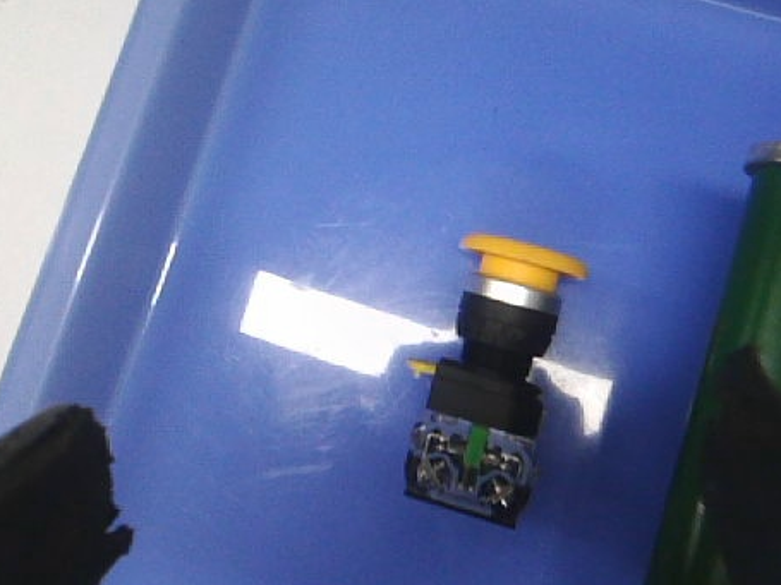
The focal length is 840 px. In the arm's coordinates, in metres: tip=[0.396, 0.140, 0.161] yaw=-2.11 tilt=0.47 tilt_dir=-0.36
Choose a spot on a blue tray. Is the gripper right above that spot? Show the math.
Blue tray: at (366, 76)
Going straight down, the gripper lands at: (427, 428)
Offset right in the picture ≈ -0.025 m
Offset up in the picture ≈ 0.112 m
Picture right, in the arm's axes = (cos(yaw), sin(yaw)) = (cos(-2.11), sin(-2.11)) = (-0.513, -0.858)
Picture up, in the arm's axes = (-sin(yaw), cos(yaw)) = (0.858, -0.513)
Move = offset right · picture right + offset up · picture up = -0.025 · (-0.513, -0.858) + 0.112 · (0.858, -0.513) = (0.109, -0.036) m
New position = tip + move = (0.396, 0.140) + (0.109, -0.036) = (0.505, 0.104) m
Length of the move = √(0.109² + (-0.036)²) = 0.115 m
Lined up (within 0.02 m)? 0.115 ≥ 0.02, so no
